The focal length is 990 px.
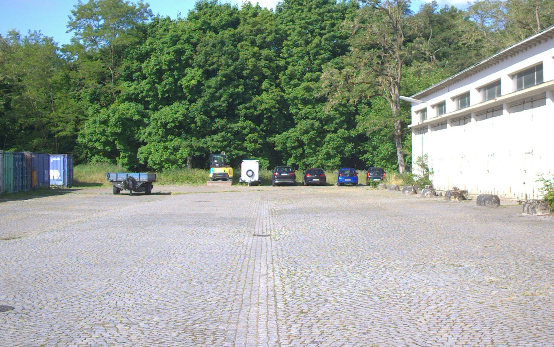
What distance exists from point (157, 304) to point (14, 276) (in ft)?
13.9

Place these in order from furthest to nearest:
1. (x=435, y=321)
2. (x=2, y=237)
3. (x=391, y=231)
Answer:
(x=2, y=237), (x=391, y=231), (x=435, y=321)

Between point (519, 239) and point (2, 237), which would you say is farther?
point (2, 237)

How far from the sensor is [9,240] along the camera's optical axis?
2439 centimetres

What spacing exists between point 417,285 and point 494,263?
2.65m

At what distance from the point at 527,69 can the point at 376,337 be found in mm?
29464

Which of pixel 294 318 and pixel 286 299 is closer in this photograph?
pixel 294 318

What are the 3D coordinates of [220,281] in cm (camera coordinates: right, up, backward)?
(-78, -156, -1402)

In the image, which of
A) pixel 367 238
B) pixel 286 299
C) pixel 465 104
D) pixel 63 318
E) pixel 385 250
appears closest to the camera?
pixel 63 318

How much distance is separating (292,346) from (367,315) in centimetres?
158

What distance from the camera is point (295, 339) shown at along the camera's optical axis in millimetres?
9192

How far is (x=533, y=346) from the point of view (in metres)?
8.03

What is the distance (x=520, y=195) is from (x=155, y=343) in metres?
31.4

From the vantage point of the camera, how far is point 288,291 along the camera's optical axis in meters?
12.5

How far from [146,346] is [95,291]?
419 centimetres

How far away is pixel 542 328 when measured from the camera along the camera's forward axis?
8.92 m

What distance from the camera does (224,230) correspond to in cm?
2629

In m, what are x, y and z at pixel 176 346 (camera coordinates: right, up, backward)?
(-0.87, -1.53, -8.67)

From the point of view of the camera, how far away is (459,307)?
10.5 meters

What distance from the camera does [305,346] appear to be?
28.4 ft

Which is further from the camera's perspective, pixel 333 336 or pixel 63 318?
pixel 63 318

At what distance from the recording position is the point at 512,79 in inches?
1529

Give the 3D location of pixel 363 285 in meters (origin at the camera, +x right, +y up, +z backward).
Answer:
(1.16, -1.49, -12.85)
